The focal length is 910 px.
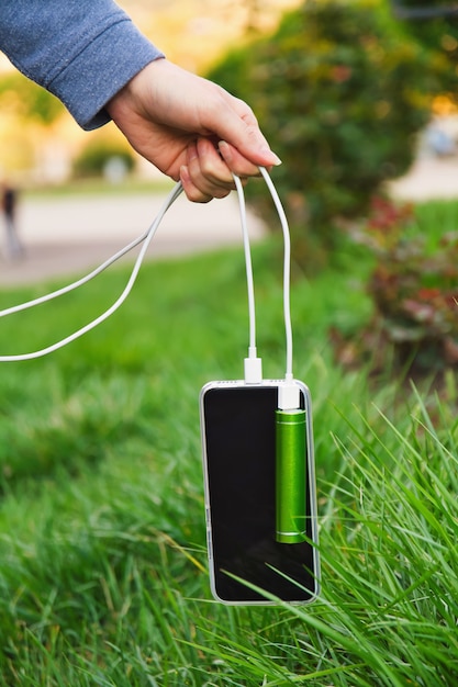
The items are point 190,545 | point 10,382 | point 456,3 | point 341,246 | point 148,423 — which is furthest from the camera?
point 341,246

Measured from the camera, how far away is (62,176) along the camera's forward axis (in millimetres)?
39594

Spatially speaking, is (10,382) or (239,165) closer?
(239,165)

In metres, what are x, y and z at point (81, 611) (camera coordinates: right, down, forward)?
(-0.32, 0.59, 1.99)

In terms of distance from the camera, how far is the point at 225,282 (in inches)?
274

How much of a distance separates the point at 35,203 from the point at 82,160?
34.6 feet

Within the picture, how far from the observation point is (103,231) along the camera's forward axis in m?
16.4

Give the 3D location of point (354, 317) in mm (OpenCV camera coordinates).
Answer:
(491, -101, 3580)

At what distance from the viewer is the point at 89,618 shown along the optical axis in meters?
1.96

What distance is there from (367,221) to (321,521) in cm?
210

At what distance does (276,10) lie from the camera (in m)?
4.94

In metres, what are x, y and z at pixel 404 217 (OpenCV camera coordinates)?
(0.65, -0.46, 3.36)

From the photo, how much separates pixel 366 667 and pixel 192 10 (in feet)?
17.4

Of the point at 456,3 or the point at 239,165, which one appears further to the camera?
the point at 456,3

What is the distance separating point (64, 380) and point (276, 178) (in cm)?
248

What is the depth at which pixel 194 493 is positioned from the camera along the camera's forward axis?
213 cm

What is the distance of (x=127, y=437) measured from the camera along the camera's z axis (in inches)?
127

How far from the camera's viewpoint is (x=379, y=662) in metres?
1.06

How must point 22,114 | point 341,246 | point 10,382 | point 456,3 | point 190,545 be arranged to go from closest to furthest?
1. point 190,545
2. point 10,382
3. point 456,3
4. point 341,246
5. point 22,114

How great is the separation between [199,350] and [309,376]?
1575mm

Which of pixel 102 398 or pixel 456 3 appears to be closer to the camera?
pixel 102 398

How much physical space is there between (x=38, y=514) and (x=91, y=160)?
117 feet

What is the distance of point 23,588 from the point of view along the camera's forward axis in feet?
6.61
